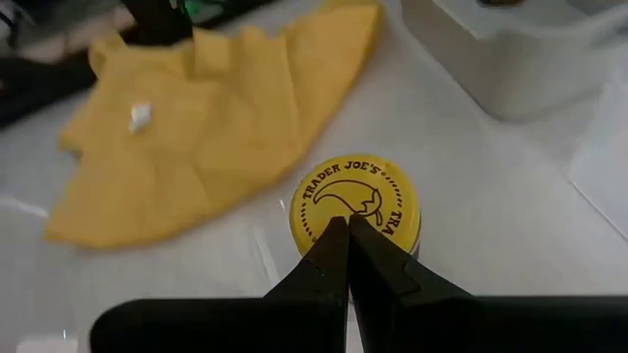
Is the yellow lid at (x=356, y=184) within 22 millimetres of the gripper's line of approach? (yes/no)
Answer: Yes.
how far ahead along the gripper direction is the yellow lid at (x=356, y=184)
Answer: 19 millimetres along the approach axis.
